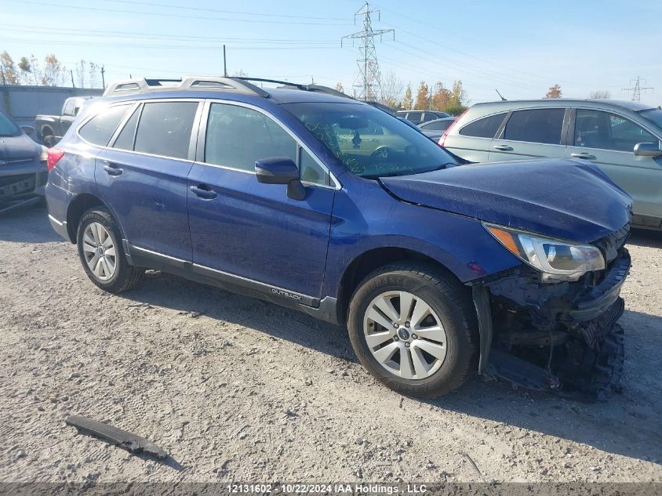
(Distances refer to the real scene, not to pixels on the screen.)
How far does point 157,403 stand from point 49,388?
758 mm

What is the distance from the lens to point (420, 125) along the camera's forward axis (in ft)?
57.1

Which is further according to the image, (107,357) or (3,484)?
(107,357)

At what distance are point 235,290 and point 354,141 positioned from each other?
1.41 m

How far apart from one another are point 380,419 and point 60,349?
2421 mm

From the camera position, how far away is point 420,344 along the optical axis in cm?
317

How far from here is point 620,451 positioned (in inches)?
111

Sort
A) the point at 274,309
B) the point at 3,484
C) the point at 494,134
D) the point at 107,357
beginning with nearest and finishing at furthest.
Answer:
the point at 3,484 → the point at 107,357 → the point at 274,309 → the point at 494,134

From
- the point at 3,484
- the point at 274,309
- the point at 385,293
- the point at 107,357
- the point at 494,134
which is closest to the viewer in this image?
the point at 3,484

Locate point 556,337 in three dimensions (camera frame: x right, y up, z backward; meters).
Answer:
(1.24, -0.49, -2.97)

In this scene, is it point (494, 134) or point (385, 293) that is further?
point (494, 134)

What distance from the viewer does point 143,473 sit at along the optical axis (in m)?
2.64

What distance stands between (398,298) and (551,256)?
891 millimetres

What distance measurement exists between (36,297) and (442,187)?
389 cm

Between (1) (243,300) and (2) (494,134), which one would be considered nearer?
(1) (243,300)

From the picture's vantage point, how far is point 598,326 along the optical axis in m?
3.17

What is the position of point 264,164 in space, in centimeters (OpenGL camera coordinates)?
(-42, 53, -340)

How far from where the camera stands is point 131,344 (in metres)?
4.04

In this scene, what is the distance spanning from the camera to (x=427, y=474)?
2.64m

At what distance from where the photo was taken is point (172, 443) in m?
2.87

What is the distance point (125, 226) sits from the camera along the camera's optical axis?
4643 mm

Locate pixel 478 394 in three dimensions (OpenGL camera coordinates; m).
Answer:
(0.93, -0.92, -3.39)

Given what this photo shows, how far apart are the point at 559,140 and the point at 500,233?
183 inches
